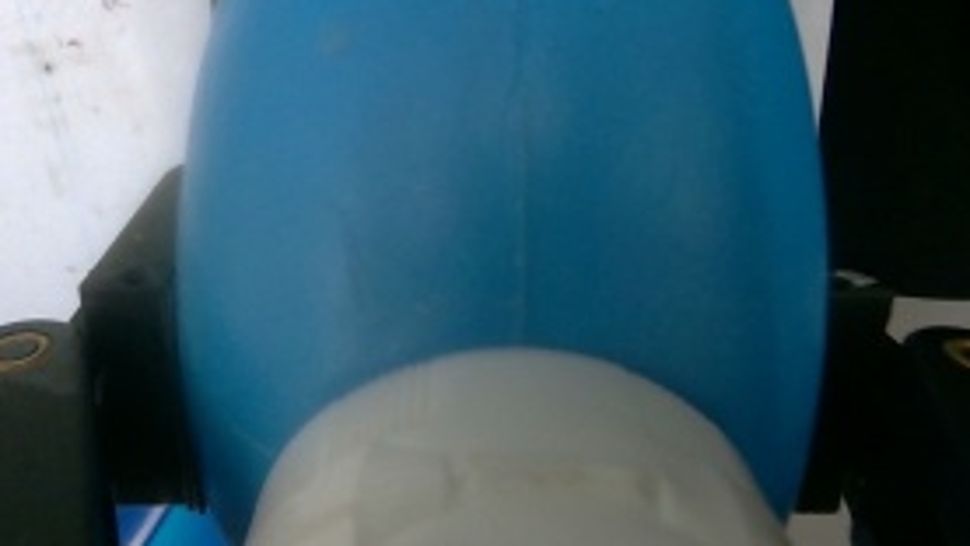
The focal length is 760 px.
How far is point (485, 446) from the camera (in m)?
0.054
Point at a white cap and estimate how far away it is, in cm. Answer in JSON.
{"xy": [509, 505], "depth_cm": 4.9}
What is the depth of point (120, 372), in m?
0.080
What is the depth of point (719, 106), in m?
0.067
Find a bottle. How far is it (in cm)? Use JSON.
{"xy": [509, 113], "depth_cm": 6.6}
